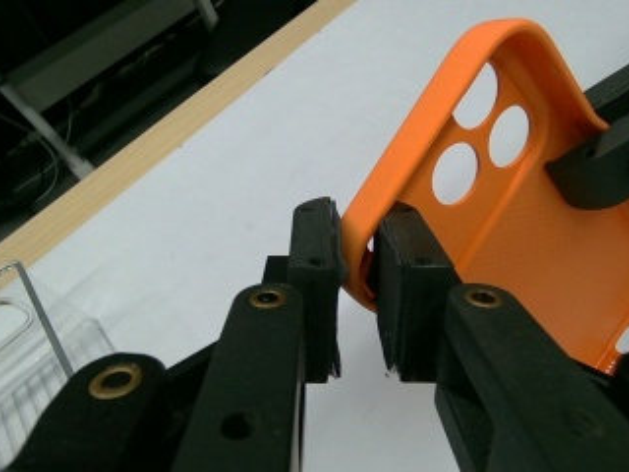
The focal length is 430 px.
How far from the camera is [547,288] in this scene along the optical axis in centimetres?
13.9

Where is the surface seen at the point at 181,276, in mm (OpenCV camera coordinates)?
(-97, 30, 316)

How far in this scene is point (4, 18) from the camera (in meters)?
1.40

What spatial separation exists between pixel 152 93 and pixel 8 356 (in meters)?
1.71

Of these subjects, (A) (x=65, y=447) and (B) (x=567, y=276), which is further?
(B) (x=567, y=276)

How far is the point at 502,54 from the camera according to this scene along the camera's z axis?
0.09 metres

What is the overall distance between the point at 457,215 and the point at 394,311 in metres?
0.04

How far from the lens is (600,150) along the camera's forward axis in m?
0.11

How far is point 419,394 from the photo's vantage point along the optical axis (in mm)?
222

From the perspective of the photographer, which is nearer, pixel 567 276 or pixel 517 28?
pixel 517 28

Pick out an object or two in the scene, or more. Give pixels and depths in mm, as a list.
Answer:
- case (541, 236): 126 mm

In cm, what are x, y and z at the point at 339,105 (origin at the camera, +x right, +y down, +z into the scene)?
(2.2, -11.9, 38.6)

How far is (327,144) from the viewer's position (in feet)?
1.18

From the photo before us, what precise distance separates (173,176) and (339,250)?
334 mm

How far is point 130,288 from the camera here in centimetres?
32.2

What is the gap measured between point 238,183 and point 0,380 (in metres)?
0.22

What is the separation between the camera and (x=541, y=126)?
106 millimetres
